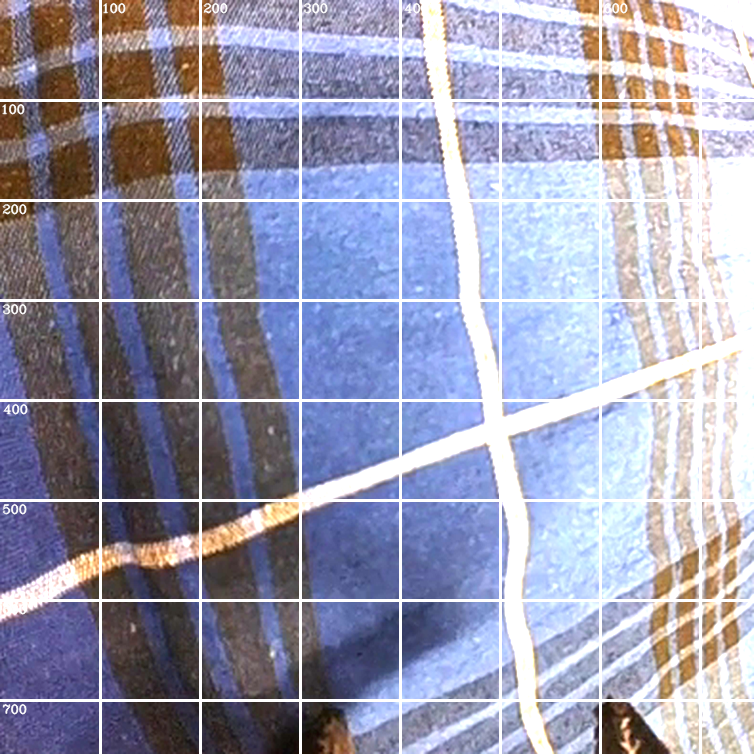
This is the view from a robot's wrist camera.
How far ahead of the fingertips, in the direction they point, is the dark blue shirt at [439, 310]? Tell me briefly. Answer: Still 3.5 cm.
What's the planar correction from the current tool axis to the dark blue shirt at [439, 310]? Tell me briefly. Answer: Translate 0.6 cm left and 5.7 cm up.
